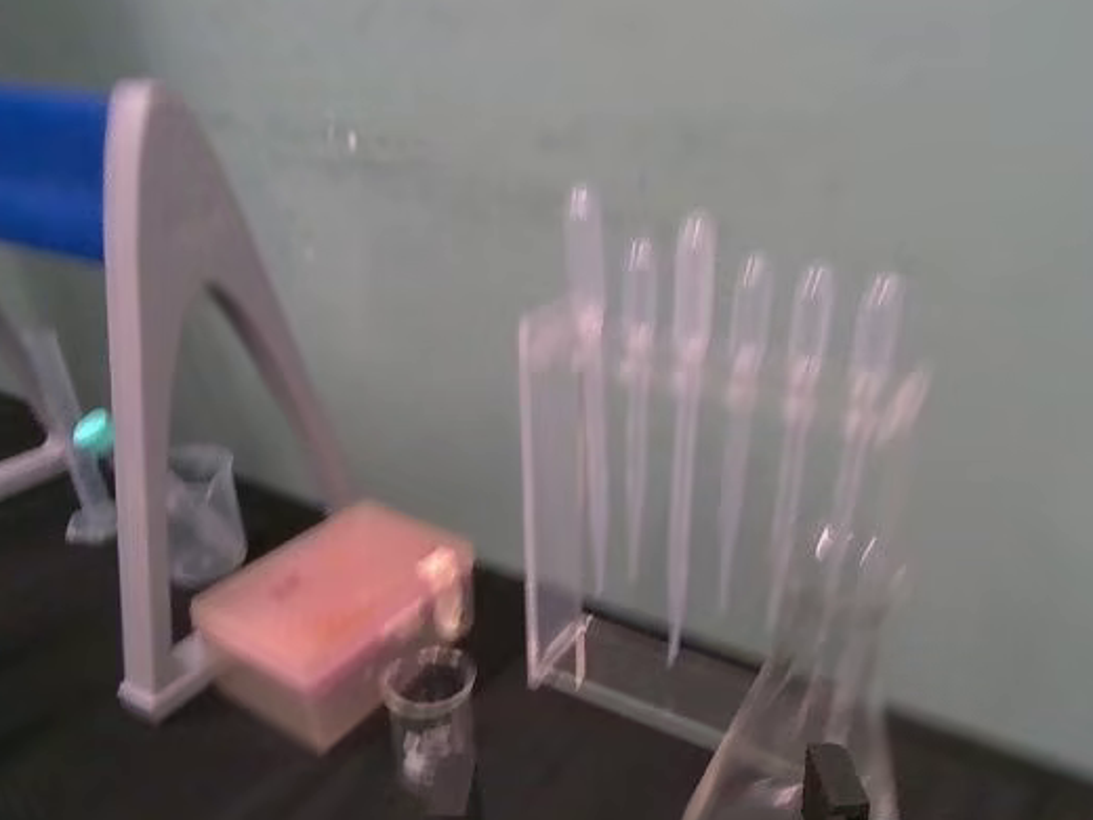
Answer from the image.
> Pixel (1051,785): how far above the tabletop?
Its height is 0.0 cm.
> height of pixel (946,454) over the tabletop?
It's 1.7 cm up.
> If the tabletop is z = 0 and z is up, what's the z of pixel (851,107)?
Its height is 24.5 cm.
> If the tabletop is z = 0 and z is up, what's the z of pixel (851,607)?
It's 14.2 cm up.
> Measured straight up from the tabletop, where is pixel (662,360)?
Its height is 17.6 cm.
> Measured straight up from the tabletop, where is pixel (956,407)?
Its height is 5.4 cm.
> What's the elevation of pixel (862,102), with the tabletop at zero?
Its height is 24.8 cm.
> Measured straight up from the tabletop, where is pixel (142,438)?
It's 13.7 cm up.
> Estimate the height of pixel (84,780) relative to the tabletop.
Its height is 0.0 cm.
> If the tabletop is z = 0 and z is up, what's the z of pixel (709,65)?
Its height is 26.6 cm.
